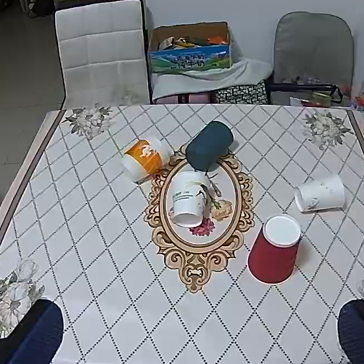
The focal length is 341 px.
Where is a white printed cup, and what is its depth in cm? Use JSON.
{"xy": [190, 199], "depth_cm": 62.5}
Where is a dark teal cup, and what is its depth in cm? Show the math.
Position in the image: (210, 152)
Endpoints: (196, 134), (222, 158)
Apparent size = sqrt((222 - 196)**2 + (158 - 134)**2) = 35 px
True size ~ 7.5 cm
Distance = focal length * true size / apparent size = 341 * 7.5 / 35 = 73.1 cm
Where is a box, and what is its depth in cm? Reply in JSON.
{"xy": [190, 46], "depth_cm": 136.1}
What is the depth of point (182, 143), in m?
0.810
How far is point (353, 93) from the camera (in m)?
1.468
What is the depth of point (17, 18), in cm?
368.7
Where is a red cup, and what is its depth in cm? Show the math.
Position in the image: (273, 249)
Endpoints: (254, 243), (297, 255)
Apparent size = sqrt((297 - 254)**2 + (255 - 243)**2) = 45 px
True size ~ 7.3 cm
Distance = focal length * true size / apparent size = 341 * 7.3 / 45 = 55.3 cm
